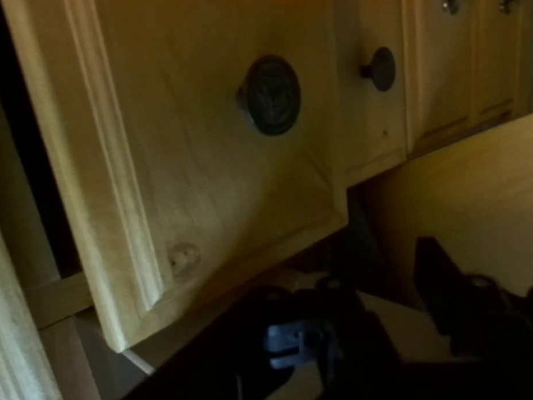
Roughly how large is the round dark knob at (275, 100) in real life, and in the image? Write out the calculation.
Physical size ≈ 2.9 cm
Opposite edges: (251, 66), (293, 124)
Size in pixels = sqrt((293 - 251)^2 + (124 - 66)^2) = 72 px
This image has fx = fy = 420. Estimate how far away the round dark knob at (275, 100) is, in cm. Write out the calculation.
Depth = focal length * physical size / size in pixels = 420 * 2.9 / 72 = 16.9 cm
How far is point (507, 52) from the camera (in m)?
0.56
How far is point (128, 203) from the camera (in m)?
0.16
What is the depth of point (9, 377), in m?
0.17
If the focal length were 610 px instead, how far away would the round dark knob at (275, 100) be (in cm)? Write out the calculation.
Depth = focal length * physical size / size in pixels = 610 * 2.9 / 72 = 24.6 cm
